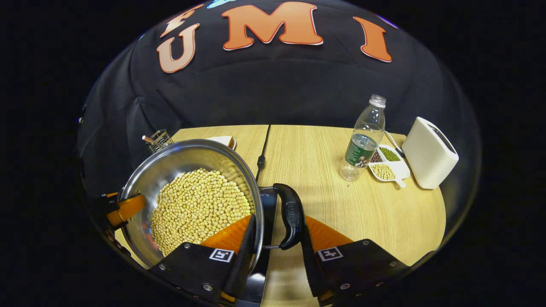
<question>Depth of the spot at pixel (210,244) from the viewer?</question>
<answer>About 8.2 centimetres.</answer>
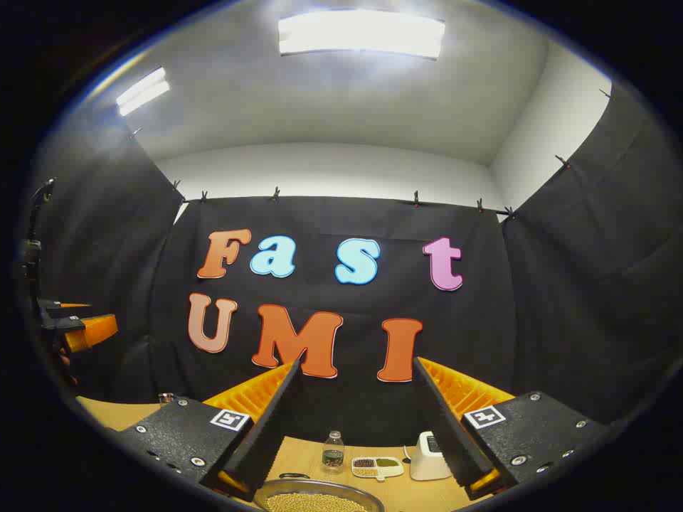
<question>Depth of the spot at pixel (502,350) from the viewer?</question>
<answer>About 67.3 centimetres.</answer>
